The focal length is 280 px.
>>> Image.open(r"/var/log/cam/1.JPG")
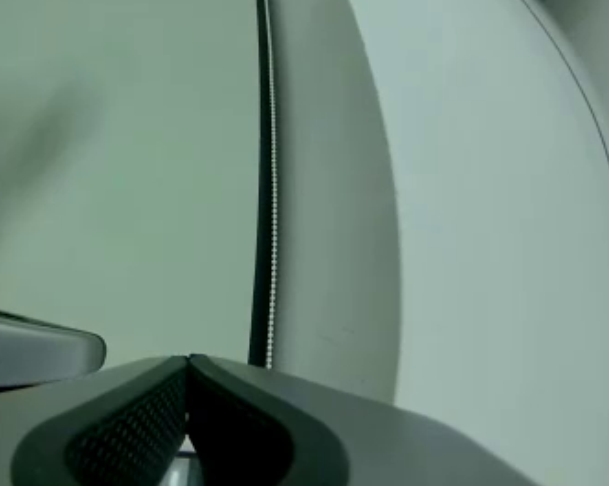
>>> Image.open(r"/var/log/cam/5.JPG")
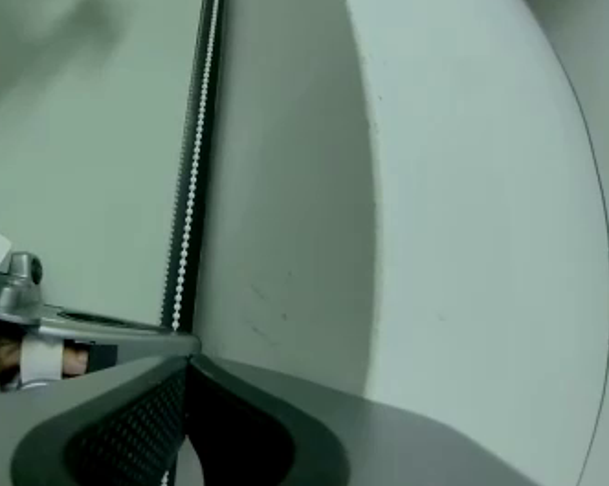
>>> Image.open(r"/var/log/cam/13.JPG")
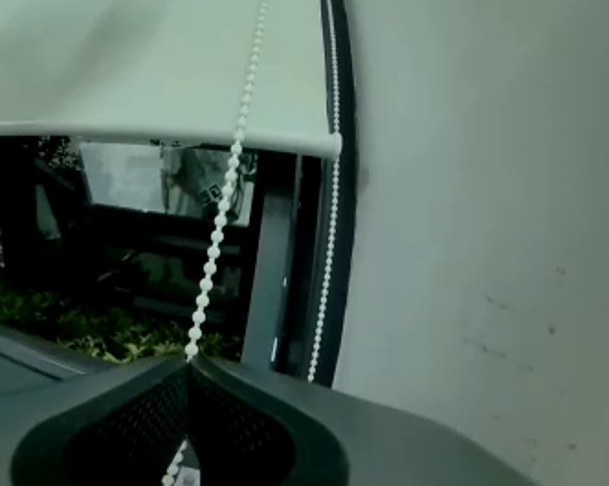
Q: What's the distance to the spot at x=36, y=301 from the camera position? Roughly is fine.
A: 58 cm.
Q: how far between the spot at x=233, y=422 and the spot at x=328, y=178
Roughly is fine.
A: 22 cm.
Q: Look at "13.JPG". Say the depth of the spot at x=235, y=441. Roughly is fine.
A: 8 cm.
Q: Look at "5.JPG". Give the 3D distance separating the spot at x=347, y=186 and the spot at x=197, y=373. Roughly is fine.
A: 8 cm.
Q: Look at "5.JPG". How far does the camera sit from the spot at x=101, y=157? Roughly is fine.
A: 18 cm.
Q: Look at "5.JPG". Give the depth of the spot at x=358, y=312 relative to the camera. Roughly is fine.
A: 9 cm.
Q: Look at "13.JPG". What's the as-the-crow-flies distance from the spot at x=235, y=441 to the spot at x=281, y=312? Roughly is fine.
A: 20 cm.
